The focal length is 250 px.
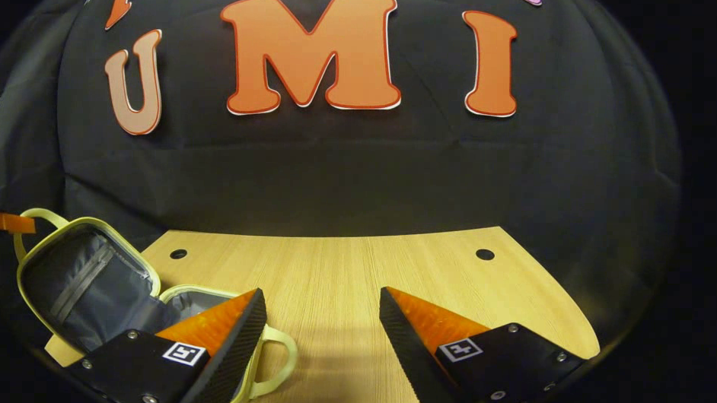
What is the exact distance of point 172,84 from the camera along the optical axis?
14.25 inches

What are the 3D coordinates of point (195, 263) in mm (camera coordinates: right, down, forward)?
(-392, 183, 489)

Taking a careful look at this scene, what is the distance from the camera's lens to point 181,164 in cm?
47.0

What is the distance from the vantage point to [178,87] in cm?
36.9

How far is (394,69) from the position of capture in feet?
1.332

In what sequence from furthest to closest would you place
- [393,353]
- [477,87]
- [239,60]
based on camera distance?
[477,87]
[239,60]
[393,353]

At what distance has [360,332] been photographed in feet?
1.184

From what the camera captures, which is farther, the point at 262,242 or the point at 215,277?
the point at 262,242

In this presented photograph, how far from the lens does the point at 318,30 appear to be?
1.144 feet

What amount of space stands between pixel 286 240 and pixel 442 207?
42.0cm

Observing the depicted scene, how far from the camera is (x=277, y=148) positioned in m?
0.480

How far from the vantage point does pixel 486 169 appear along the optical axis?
55.5cm

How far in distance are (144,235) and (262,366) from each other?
24.14 inches

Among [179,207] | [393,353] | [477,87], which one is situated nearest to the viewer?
[393,353]

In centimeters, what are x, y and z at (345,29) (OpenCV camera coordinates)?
(-0.6, -36.3, 35.2)

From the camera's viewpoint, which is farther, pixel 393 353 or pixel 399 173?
pixel 399 173

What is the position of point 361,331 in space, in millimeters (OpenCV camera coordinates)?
(16, 250, 362)

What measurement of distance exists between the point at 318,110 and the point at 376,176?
0.206m

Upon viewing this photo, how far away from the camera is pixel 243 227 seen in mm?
602

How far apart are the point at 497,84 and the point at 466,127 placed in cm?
15.0

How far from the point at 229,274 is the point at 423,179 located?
507mm

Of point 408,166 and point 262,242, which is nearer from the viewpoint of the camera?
point 408,166
